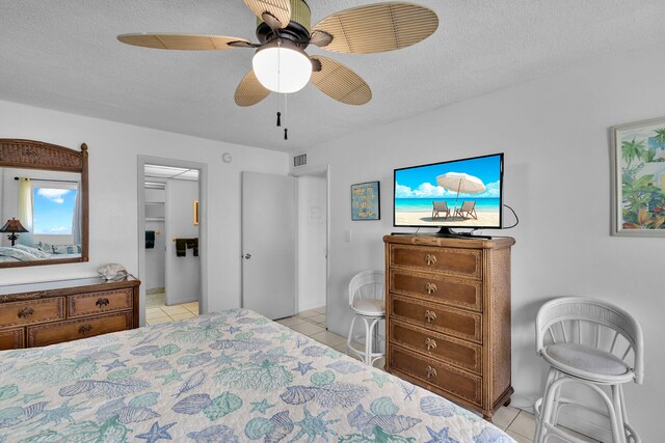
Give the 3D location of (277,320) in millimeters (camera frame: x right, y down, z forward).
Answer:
(-758, 1372, 4246)

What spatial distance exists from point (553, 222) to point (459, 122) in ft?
3.50

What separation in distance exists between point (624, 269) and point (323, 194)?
3.71m

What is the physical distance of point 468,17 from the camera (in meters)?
1.51

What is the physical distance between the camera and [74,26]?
1579 mm

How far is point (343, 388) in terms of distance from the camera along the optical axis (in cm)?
125

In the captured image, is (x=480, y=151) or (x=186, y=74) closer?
(x=186, y=74)

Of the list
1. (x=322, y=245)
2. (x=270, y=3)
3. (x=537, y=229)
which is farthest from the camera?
(x=322, y=245)

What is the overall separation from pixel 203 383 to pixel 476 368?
1715 millimetres

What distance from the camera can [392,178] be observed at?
3113 millimetres

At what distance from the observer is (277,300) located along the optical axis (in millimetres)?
4246

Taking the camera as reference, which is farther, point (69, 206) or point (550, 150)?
point (69, 206)

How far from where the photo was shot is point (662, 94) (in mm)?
1732

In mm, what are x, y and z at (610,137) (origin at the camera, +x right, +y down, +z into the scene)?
(1715, -519, 1886)

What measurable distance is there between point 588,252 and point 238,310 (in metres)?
2.42

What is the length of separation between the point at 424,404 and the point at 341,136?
3018 millimetres

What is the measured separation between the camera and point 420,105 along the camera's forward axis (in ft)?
8.70

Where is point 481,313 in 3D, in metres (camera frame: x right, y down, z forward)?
(0.98, 0.61, 2.02)

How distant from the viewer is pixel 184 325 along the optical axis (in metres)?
1.95

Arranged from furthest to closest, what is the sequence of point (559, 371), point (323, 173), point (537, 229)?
point (323, 173) → point (537, 229) → point (559, 371)

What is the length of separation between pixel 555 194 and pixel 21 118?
4.30 meters

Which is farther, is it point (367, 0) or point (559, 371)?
point (559, 371)

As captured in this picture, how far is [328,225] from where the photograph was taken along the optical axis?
382cm
